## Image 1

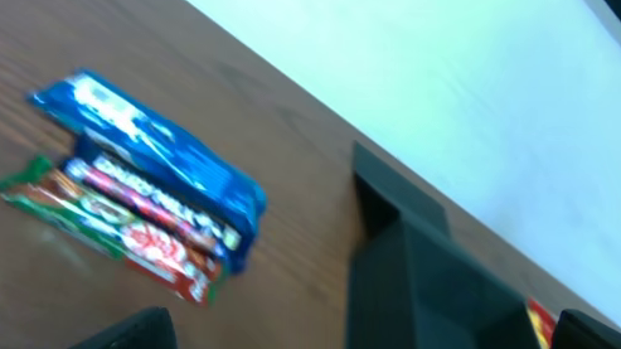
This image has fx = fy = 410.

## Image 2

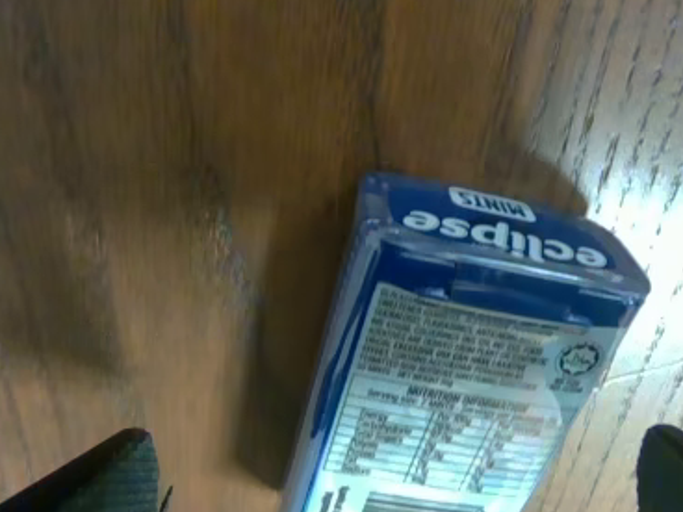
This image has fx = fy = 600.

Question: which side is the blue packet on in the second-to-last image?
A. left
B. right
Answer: A.

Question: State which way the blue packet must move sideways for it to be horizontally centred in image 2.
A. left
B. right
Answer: A.

